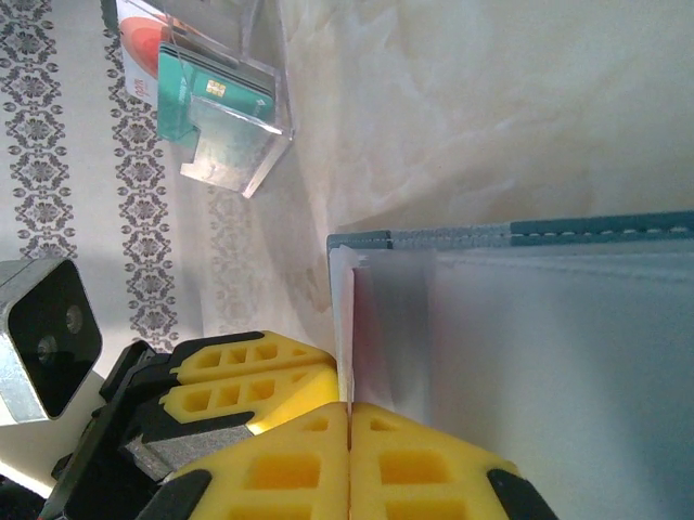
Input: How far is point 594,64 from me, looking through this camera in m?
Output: Approximately 0.069 m.
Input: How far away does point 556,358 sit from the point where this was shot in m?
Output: Approximately 0.076 m.
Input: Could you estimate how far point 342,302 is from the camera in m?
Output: Approximately 0.156 m.
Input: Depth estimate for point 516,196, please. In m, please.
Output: Approximately 0.086 m.
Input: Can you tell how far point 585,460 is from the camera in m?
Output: Approximately 0.072 m.
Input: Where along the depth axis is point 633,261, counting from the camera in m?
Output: Approximately 0.063 m.
